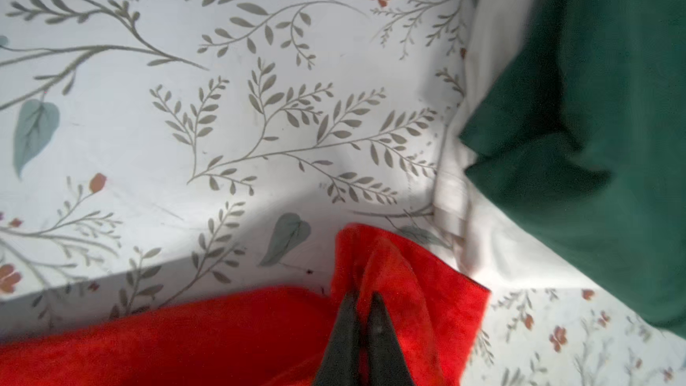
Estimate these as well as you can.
Which side edge of the image, right or left, would the dark green t-shirt @ (655, 130) reach if pushed sideways along the longest route out?
[A] left
[B] right
A
Suppose a robot must pull the white t-shirt @ (499, 27), not push it, so it lines up with the image centre. Which side of the white t-shirt @ (499, 27) should the gripper hold, right or left?
[A] left
[B] right
A
If the hand sits mid-frame, which side of it, left or right, has more room to spare because of the dark green t-shirt @ (655, 130)?
[A] left
[B] right
A
